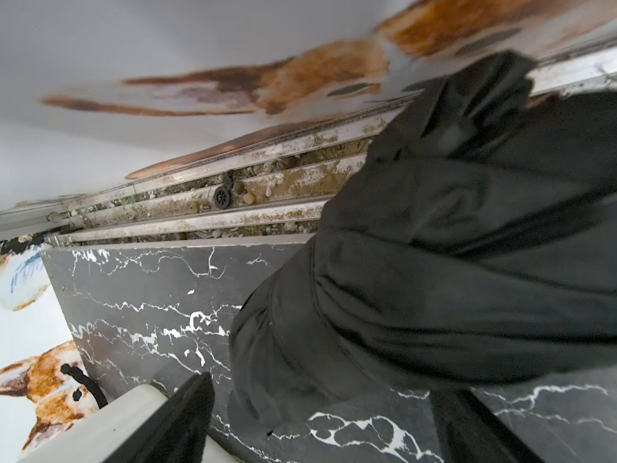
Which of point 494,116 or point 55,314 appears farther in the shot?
point 55,314

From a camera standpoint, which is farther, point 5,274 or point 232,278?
point 5,274

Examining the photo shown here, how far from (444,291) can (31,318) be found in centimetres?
61.4

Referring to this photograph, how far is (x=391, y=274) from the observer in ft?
0.21

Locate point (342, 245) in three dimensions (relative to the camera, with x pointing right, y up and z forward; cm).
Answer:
(1.0, -0.4, 7.5)

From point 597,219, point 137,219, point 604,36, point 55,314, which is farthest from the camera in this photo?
point 55,314

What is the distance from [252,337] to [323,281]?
0.163 ft

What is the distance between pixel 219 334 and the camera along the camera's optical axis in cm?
22.3

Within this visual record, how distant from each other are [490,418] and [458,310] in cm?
3.7

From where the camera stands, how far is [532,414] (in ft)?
0.37

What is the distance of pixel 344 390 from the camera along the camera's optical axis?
0.10 meters

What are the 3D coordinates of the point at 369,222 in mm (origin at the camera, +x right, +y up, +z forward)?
(16, 2, 70)

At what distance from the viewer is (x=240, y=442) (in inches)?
10.00

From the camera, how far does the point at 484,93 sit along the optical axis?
6.2 centimetres

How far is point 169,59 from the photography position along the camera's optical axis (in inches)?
2.47

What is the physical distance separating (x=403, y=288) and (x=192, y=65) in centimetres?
7.1

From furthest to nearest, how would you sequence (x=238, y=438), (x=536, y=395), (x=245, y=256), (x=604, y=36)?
1. (x=238, y=438)
2. (x=245, y=256)
3. (x=536, y=395)
4. (x=604, y=36)

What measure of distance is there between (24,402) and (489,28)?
668 mm

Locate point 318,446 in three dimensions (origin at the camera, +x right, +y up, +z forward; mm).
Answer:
(7, -145, 196)

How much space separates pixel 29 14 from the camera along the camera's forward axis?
0.141ft

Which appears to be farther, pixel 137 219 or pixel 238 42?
pixel 137 219

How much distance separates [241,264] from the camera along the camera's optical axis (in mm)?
186

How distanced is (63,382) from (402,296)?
627mm
